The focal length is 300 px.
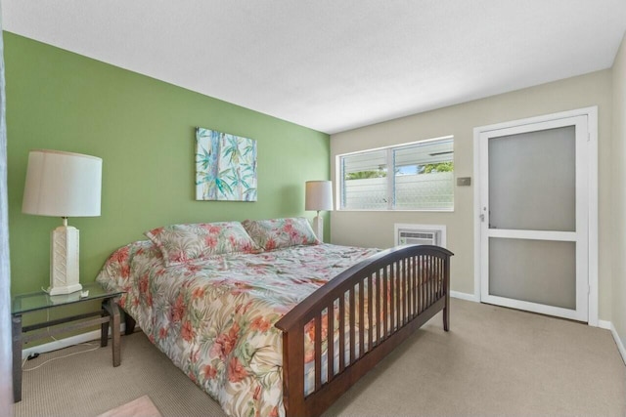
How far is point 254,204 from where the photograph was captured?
357 cm

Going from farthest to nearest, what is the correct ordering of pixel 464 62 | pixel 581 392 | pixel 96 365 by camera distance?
pixel 464 62 > pixel 96 365 > pixel 581 392

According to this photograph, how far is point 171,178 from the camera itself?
9.36ft

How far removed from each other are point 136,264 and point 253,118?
6.76ft

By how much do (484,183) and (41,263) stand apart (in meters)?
4.02

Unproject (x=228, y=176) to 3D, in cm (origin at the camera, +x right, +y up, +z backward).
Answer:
(-93, 35, -325)

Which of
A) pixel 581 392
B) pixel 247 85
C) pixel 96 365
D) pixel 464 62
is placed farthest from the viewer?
pixel 247 85

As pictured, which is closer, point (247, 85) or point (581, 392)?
point (581, 392)

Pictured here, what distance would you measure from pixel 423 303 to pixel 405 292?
349 mm

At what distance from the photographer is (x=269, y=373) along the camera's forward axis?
1.17m

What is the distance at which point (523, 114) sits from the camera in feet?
9.61

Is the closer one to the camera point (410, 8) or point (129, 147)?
point (410, 8)

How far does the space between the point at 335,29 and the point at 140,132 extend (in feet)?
6.18

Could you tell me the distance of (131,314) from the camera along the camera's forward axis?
2.28m

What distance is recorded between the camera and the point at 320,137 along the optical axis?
449 cm

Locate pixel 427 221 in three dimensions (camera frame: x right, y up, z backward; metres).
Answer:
(1.40, -0.15, -3.59)

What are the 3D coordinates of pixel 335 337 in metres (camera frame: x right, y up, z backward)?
(0.11, -0.62, -1.41)

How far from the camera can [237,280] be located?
5.66 ft

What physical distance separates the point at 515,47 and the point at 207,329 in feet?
9.25

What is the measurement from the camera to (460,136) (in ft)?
11.0

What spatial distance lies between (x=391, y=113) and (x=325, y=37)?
1.82 meters

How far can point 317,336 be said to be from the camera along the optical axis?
1285 millimetres

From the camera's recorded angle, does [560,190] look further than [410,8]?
Yes
